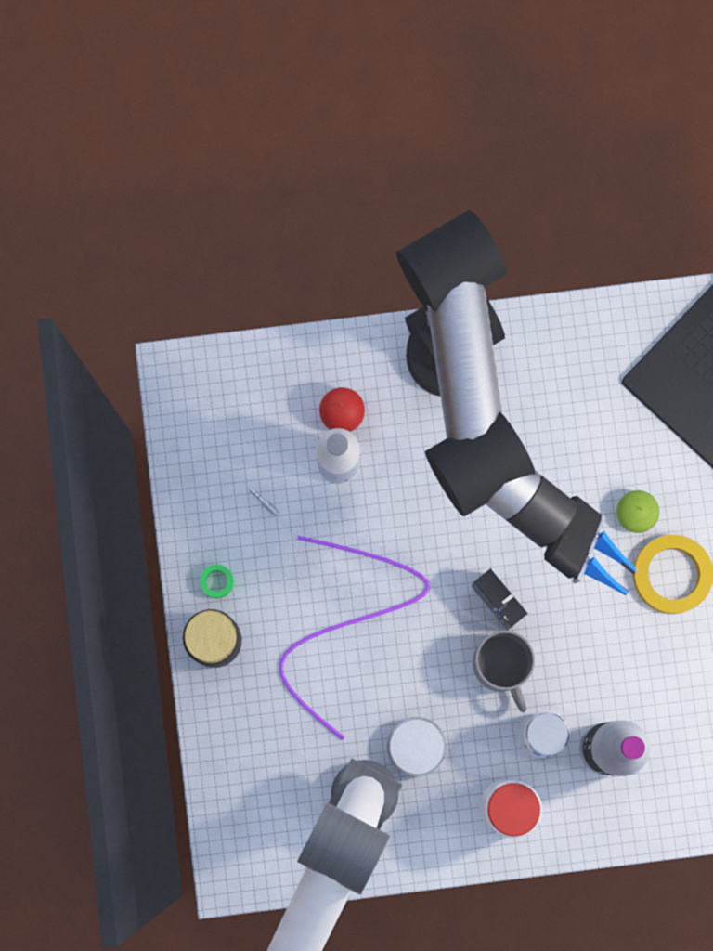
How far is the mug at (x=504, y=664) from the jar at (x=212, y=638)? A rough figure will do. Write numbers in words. forty-three centimetres
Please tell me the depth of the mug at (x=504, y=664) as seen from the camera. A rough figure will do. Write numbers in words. two hundred eighty-nine centimetres
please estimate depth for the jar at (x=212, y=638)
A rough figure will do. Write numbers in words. two hundred eighty centimetres
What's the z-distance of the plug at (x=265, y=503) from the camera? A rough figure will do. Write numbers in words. two hundred ninety-two centimetres
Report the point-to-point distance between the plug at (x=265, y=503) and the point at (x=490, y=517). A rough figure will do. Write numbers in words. thirty-three centimetres
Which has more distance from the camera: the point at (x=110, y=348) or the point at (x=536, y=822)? the point at (x=110, y=348)
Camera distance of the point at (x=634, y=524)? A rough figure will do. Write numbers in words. two hundred eighty-eight centimetres
